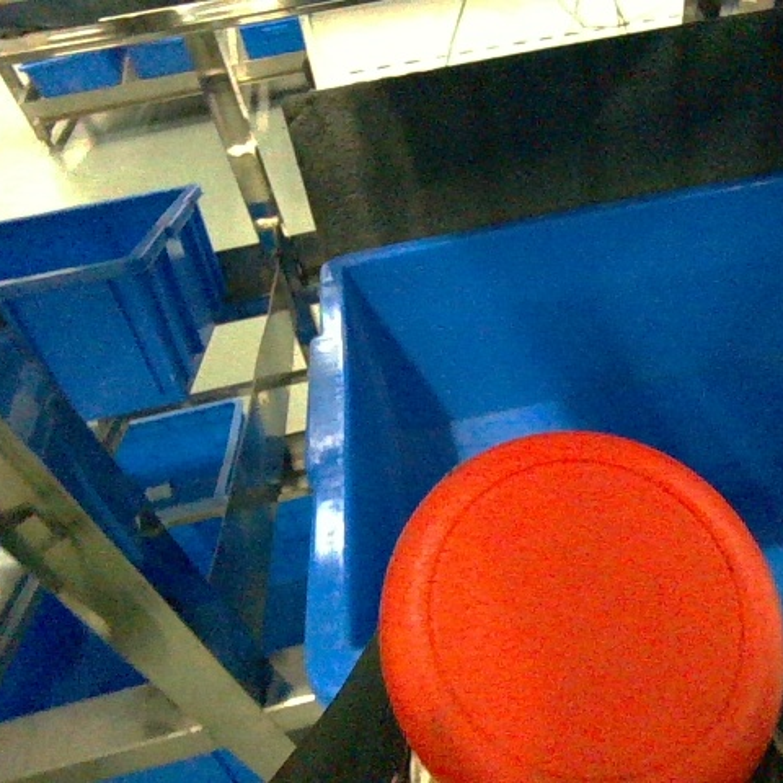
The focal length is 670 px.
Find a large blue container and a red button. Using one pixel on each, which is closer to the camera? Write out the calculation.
Large blue container: at (330, 491), depth ≈ 29.1 cm
Red button: at (584, 599), depth ≈ 6.5 cm
Depths: 6.5 < 29.1
Closer: red button
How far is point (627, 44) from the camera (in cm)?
44.9
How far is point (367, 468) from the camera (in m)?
0.349
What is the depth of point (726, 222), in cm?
51.4
